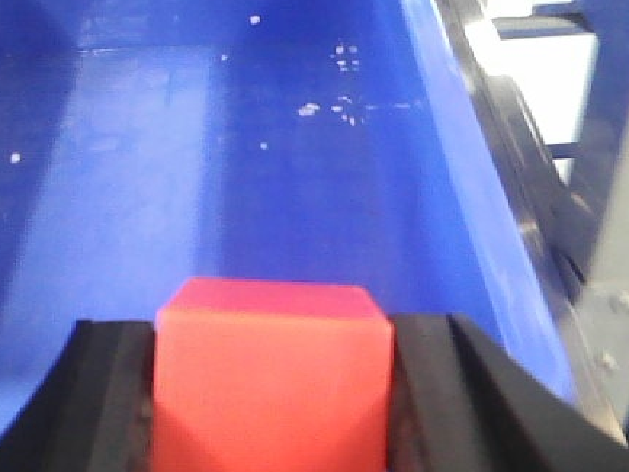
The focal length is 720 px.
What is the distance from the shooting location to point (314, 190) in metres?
0.514

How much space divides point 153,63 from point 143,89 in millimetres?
37

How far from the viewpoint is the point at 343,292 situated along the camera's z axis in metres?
0.124

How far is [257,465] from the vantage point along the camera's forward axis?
0.102 metres

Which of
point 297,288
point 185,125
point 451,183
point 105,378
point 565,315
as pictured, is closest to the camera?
point 105,378

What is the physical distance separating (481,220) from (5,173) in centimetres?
39.2

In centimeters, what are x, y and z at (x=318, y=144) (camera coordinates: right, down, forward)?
(0.3, -7.0, 54.7)

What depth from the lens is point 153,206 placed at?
19.88 inches

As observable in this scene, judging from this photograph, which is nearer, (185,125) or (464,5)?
(185,125)

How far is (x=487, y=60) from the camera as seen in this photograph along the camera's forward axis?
657mm

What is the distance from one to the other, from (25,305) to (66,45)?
0.913 feet

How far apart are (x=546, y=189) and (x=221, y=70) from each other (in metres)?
0.282

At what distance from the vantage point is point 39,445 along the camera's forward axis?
0.082 m

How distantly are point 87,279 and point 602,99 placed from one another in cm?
32.1

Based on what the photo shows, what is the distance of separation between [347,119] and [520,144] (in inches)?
5.31

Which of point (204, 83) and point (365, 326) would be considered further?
point (204, 83)

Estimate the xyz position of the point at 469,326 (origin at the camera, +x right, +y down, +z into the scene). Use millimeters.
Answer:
(22, 13, 106)

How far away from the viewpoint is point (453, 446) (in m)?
0.087

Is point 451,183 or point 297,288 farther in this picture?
point 451,183

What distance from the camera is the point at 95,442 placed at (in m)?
0.083

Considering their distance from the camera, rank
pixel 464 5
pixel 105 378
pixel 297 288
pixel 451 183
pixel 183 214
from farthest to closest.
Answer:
pixel 464 5, pixel 183 214, pixel 451 183, pixel 297 288, pixel 105 378

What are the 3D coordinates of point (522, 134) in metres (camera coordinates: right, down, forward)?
(0.164, -0.081, 0.580)

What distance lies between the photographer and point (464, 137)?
298 millimetres
